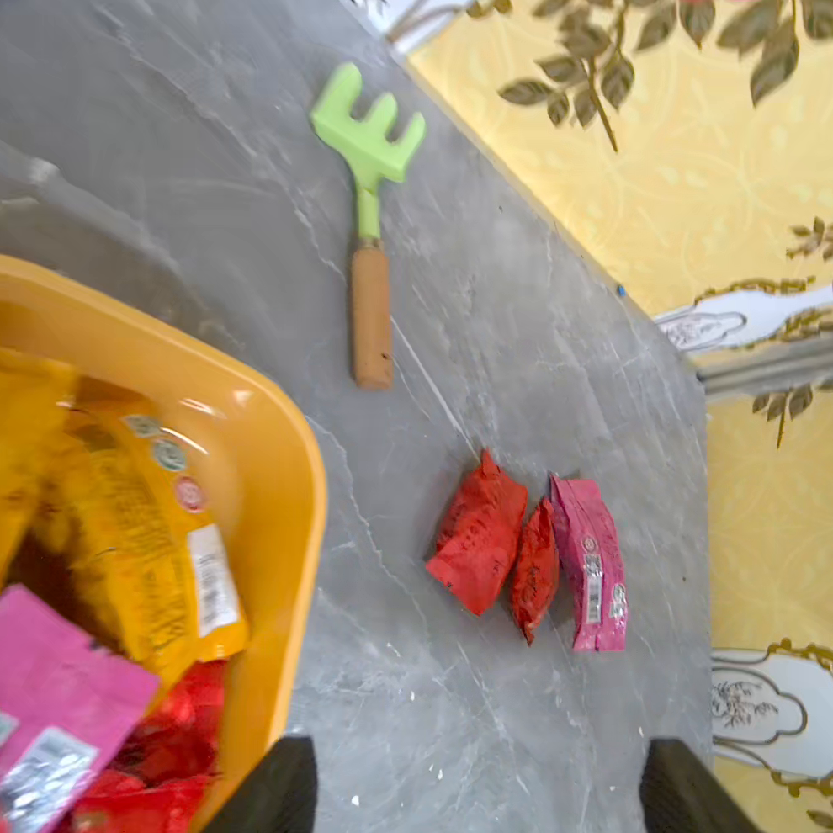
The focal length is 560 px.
How far am I from the red sachet at (474,552), measured at the fingertips?
Estimated at 10.8 inches.

Please estimate how far the pink tea bag at (586,531) lies ahead of the gripper tips along its pointing axis.
The pink tea bag at (586,531): 12.8 inches.

Tell me which way, left or right, the TCP should go for the pink tea bag at (586,531).
Right, no doubt.

